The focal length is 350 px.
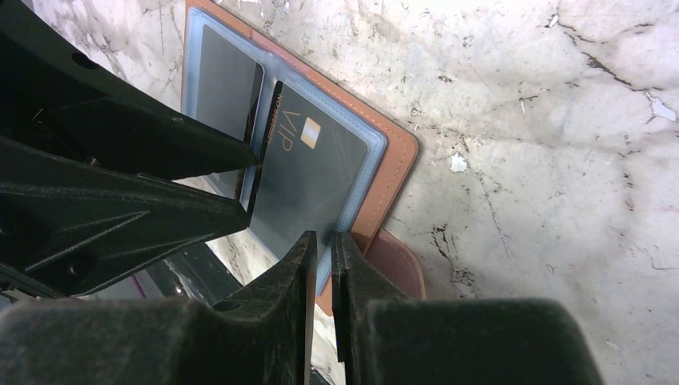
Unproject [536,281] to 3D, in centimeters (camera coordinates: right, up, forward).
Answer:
(5.9, -2.6, 10.5)

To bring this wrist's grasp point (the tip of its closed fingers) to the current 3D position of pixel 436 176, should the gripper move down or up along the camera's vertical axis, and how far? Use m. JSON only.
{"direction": "up", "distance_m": 0.025}

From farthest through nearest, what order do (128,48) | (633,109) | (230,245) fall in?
(128,48)
(230,245)
(633,109)

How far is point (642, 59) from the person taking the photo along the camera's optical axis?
0.078 m

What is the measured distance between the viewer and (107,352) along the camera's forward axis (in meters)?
0.031

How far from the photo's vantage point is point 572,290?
9.9cm

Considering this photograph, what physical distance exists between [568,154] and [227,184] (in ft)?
0.549

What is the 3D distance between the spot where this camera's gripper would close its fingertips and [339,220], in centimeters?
0.9

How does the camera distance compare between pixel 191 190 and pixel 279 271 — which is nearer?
pixel 279 271

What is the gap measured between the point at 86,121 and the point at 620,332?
0.205 metres

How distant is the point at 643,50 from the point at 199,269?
29.7cm

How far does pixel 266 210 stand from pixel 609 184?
0.142 meters

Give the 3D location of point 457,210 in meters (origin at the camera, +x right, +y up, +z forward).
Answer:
(0.039, -0.005, 0.118)

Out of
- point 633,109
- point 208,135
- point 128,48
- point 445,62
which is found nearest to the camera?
point 633,109

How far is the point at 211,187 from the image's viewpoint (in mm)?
214

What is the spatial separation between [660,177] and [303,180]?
11.9 cm

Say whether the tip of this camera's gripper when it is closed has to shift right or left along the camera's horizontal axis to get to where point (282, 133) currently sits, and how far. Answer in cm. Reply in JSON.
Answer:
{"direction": "left", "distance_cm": 2.0}

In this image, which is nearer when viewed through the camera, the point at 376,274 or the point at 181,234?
the point at 376,274

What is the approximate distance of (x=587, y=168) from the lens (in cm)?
9.0

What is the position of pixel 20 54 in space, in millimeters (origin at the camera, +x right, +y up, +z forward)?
(-118, 51, 126)

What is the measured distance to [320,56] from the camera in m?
0.142

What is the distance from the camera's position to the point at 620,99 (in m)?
0.082

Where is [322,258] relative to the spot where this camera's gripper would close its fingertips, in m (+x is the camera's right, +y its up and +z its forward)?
(-0.003, -0.012, 0.014)

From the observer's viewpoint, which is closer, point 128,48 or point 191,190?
point 191,190

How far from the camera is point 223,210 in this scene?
13.7 cm

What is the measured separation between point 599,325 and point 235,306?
0.099 m

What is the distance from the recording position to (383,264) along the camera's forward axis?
142 mm
